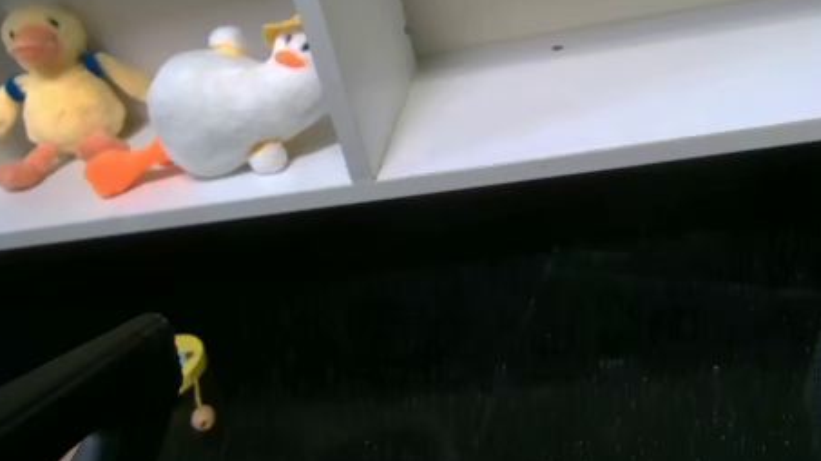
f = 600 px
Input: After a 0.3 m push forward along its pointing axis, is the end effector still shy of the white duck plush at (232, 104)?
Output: Nope.
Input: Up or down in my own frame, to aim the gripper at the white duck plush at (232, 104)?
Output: Down.
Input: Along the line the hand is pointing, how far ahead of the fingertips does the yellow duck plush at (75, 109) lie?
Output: About 0.32 m.
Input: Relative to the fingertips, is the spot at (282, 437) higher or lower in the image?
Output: Lower.
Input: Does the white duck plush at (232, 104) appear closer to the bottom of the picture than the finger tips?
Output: Nope.
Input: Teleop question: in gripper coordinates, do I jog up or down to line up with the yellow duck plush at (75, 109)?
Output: Down.
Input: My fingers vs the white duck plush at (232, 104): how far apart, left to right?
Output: Left by 0.14 m.
